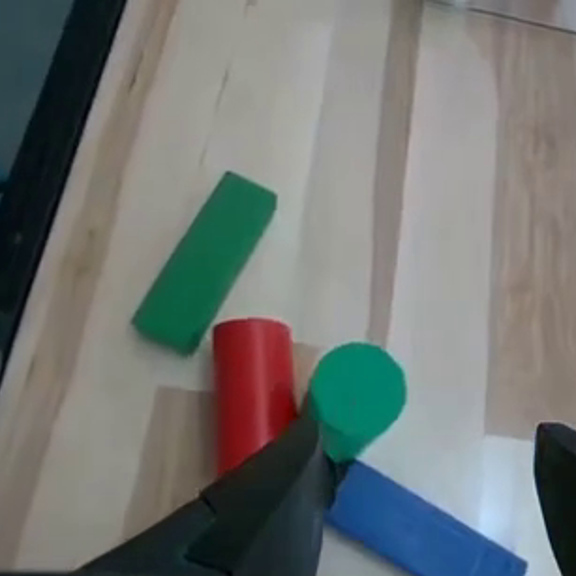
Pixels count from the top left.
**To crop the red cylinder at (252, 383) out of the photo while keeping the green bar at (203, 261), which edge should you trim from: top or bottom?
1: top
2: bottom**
2

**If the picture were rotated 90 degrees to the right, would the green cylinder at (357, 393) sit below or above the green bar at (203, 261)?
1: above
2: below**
2

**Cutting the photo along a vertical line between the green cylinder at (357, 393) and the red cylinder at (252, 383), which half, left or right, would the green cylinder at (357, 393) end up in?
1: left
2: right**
2

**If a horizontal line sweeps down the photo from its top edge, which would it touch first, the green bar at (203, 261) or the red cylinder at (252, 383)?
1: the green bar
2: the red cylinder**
1

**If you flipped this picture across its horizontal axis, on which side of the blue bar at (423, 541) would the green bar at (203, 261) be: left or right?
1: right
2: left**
2

